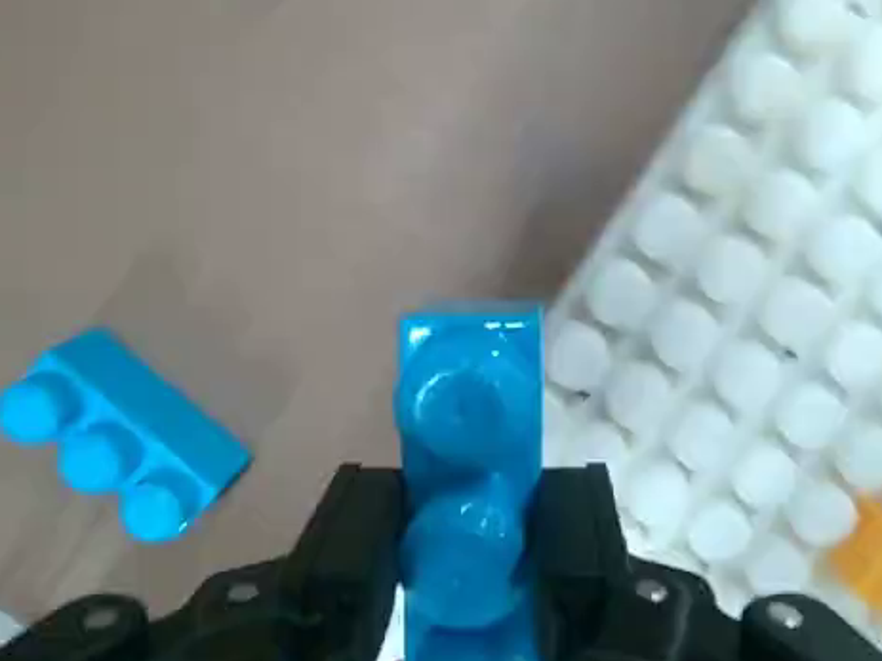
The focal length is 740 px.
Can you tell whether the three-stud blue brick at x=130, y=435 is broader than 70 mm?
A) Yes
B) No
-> B) No
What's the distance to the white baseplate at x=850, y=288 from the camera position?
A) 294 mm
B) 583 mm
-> A) 294 mm
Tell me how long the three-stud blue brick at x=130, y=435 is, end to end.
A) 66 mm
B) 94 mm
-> B) 94 mm
